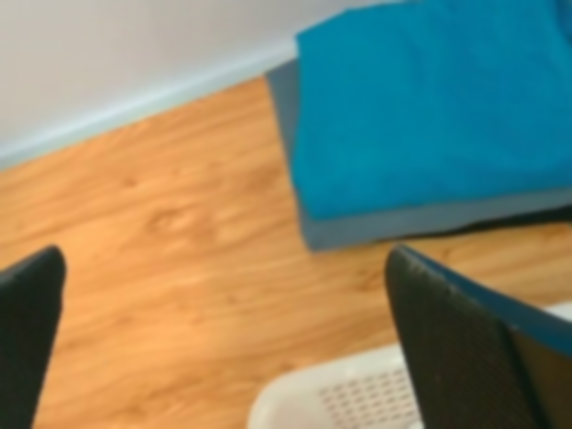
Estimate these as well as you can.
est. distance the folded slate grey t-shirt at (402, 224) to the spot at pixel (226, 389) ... 21.0 cm
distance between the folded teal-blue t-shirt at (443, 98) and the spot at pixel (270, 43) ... 27.0 cm
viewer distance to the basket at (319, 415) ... 38.7 cm
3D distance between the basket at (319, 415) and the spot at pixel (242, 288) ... 15.9 cm
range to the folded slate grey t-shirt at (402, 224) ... 42.6 cm
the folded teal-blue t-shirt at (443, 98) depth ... 42.2 cm
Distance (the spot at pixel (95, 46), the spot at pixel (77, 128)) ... 13.1 cm
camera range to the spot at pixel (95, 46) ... 56.6 cm
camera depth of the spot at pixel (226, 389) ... 47.4 cm
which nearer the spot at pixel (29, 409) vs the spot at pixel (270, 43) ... the spot at pixel (29, 409)
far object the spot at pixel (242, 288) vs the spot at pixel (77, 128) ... the spot at pixel (77, 128)
